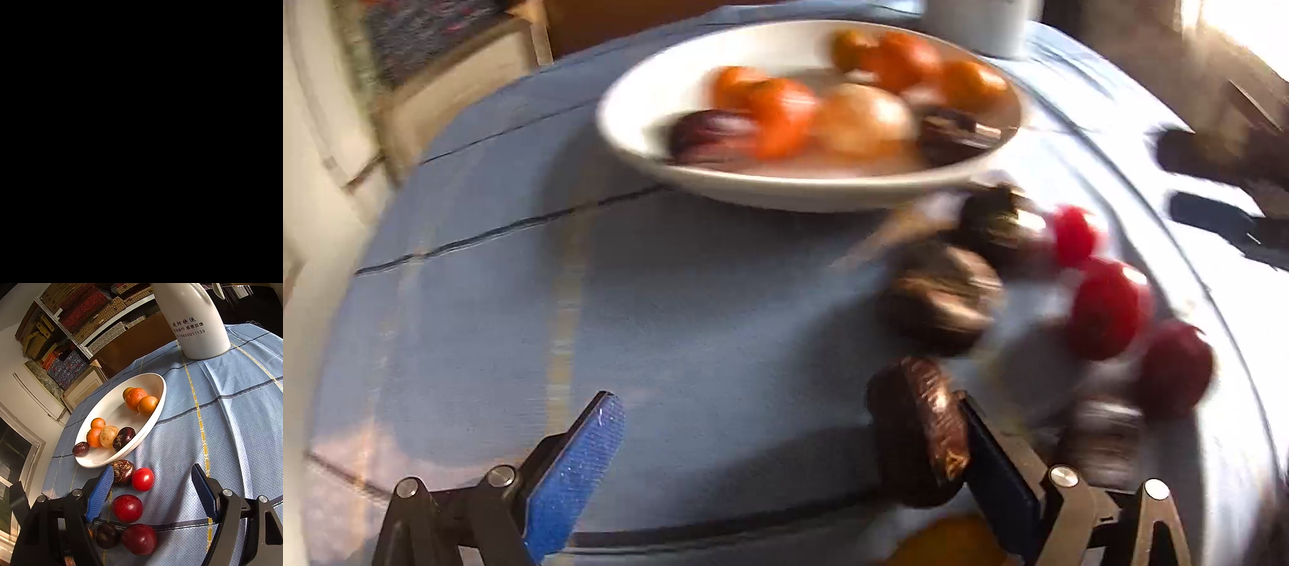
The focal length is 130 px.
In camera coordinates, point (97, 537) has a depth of 135 millimeters.
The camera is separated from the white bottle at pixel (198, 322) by 210 millimeters.
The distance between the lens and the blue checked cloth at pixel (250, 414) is 137 millimeters.
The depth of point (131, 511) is 131 millimeters.
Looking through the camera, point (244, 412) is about 144 millimeters away.
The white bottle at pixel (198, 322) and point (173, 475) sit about 305 millimeters from each other.
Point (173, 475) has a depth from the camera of 160 millimeters.
